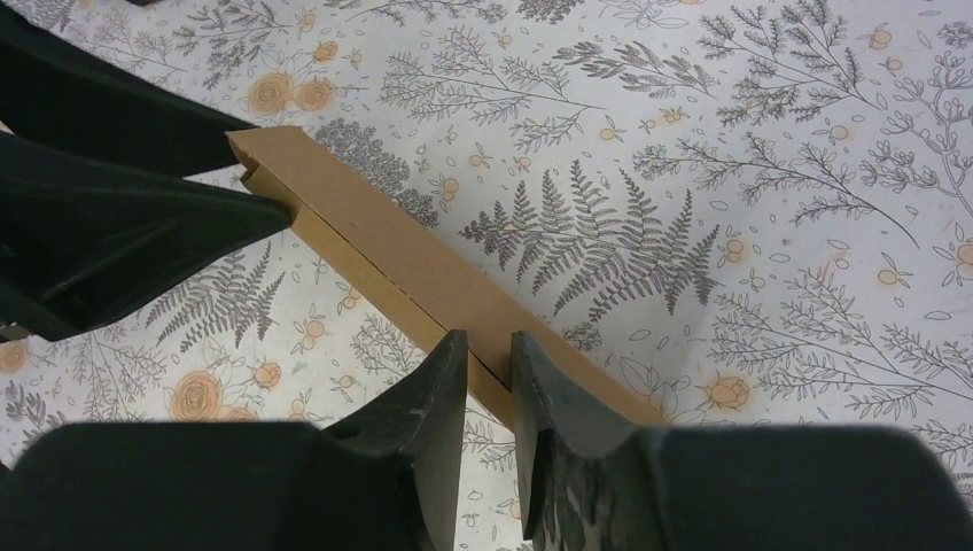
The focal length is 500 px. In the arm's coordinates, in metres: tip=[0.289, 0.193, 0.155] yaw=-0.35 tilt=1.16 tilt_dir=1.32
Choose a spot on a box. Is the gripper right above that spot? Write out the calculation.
Box: pixel (434, 295)
Where the gripper would land: (494, 345)
Offset right in the picture: about -0.020 m
Offset up in the picture: about 0.017 m
Picture right, in the arm's axes = (cos(yaw), sin(yaw)) = (cos(-0.35), sin(-0.35)) = (0.939, -0.343)
Picture up, in the arm's axes = (-sin(yaw), cos(yaw)) = (0.343, 0.939)
Move = offset right * picture right + offset up * picture up = -0.020 * (0.939, -0.343) + 0.017 * (0.343, 0.939) = (-0.013, 0.023) m
New position = tip + move = (0.289, 0.193) + (-0.013, 0.023) = (0.276, 0.216) m
Distance to move = sqrt((-0.013)^2 + 0.023^2) = 0.026 m
Lined up (within 0.02 m)? 0.026 >= 0.02, so no
